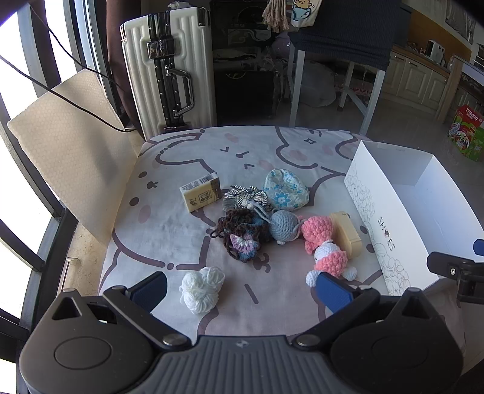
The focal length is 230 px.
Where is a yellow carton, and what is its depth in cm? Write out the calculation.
Pixel: (201, 194)
Endpoints: (183, 200), (219, 183)
Span in pixels = √((219 − 183)² + (200 − 183)²) = 40 px
Real span ≈ 7.5 cm
Depth = focal length × real span / span in pixels = 230 × 7.5 / 40 = 43.1 cm
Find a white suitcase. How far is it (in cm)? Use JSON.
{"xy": [169, 75], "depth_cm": 48.6}
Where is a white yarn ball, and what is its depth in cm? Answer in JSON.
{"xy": [201, 287], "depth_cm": 30.0}
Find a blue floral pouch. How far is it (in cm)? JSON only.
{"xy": [286, 189], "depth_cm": 43.3}
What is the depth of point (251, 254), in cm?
35.0
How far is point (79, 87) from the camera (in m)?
0.33
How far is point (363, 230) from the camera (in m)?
0.41
